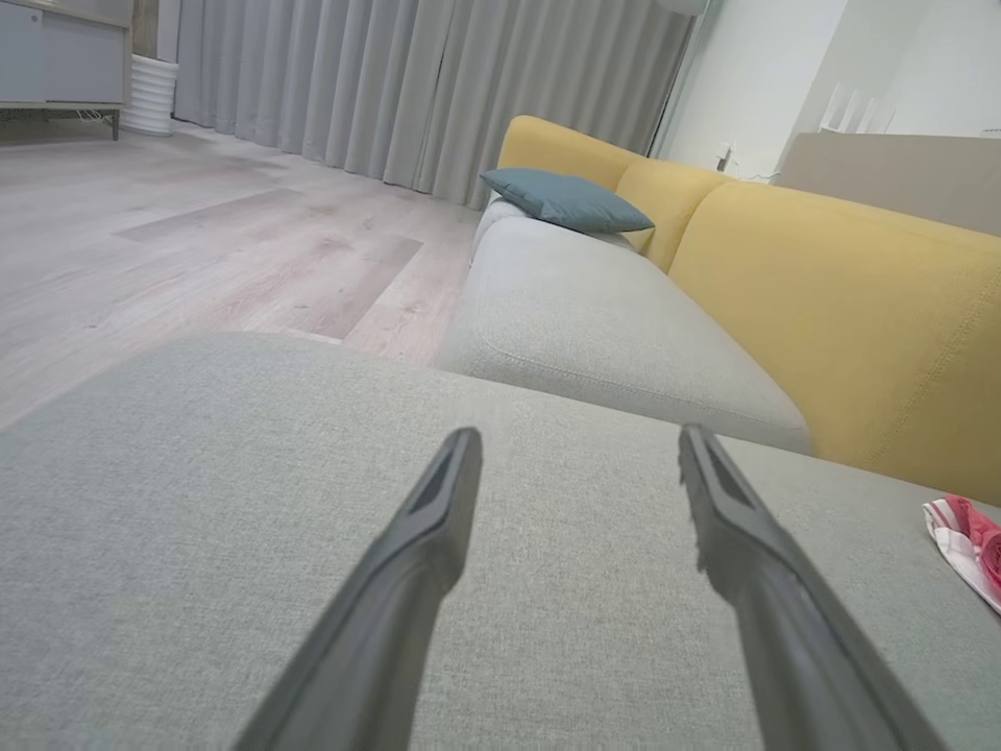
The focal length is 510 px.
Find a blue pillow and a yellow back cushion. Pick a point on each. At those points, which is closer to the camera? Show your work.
Blue pillow: at (560, 199), depth ≈ 166.5 cm
Yellow back cushion: at (926, 332), depth ≈ 69.0 cm
Depths: 69.0 < 166.5
Closer to the camera: yellow back cushion
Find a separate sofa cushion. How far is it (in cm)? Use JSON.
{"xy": [579, 326], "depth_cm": 75.0}
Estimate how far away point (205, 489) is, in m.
0.265
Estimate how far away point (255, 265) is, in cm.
149.6
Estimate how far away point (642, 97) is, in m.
3.410
